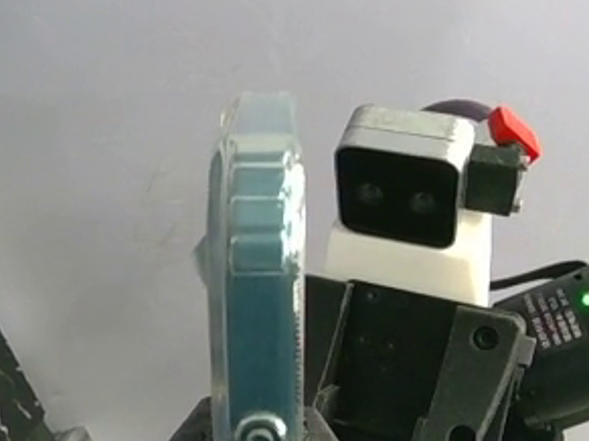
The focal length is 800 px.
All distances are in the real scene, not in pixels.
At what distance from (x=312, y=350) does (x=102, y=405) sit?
1.924ft

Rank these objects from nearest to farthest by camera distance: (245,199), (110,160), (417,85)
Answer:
(245,199) → (417,85) → (110,160)

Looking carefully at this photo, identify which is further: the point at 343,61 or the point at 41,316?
the point at 41,316

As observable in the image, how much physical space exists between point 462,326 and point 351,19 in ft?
1.513

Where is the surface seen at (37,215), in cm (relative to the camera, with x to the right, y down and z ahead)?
(-24.0, -0.4, 73.9)

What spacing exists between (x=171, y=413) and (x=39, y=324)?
15.7 cm

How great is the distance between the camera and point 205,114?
0.704 metres

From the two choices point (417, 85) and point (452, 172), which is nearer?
point (452, 172)

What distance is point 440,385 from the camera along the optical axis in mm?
243

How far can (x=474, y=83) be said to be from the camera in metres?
0.668

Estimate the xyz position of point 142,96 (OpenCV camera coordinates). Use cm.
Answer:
(-13.3, -10.7, 70.7)

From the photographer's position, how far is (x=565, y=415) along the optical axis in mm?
327

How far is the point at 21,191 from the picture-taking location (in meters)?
0.735

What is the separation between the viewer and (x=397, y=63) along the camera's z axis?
67.0 cm

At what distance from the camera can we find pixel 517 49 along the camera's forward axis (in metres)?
0.657

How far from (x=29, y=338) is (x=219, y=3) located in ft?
1.186

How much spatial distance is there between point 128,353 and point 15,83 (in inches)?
10.61

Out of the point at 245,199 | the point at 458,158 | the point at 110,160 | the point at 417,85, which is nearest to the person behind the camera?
the point at 245,199

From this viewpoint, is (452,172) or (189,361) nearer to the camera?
(452,172)

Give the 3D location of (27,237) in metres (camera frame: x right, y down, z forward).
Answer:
(-0.252, 0.017, 0.744)

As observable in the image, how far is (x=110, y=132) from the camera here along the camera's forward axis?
28.18 inches

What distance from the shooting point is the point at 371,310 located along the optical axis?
0.267 m

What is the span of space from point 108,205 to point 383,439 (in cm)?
51.8
